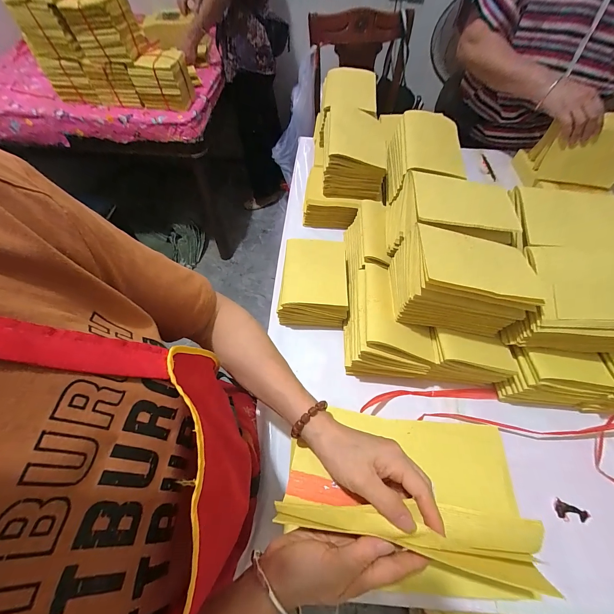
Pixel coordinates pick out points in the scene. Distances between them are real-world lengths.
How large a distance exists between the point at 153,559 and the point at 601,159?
105.9 cm

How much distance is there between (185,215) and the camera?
7.380 feet

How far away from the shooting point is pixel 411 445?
33.0cm

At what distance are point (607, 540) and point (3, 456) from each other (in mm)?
637

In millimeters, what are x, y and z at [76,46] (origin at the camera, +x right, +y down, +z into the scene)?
(-765, -866, 943)

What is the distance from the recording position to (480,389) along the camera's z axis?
0.475 metres

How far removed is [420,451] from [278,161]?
5.741 feet

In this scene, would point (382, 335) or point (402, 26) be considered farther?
point (402, 26)

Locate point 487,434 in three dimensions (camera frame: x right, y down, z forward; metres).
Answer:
(0.210, 0.148, 0.331)

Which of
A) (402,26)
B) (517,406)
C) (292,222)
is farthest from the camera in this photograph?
(402,26)

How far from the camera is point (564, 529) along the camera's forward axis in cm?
38.4

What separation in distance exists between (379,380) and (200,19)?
1.813 metres

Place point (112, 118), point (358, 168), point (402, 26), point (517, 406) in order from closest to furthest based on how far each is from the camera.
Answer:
point (517, 406)
point (358, 168)
point (112, 118)
point (402, 26)

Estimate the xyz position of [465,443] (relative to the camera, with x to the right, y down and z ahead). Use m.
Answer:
(0.183, 0.157, 0.327)

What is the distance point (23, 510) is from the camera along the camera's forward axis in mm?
127

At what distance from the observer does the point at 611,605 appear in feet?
1.133

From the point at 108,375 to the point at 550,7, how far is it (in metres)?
1.076

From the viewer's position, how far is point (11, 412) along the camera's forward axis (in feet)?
0.428

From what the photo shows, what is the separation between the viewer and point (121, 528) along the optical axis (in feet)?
0.525

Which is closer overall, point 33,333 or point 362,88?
point 33,333

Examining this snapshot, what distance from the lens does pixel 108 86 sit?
104.2 centimetres

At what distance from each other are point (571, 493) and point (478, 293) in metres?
0.329

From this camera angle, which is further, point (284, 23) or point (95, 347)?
point (284, 23)
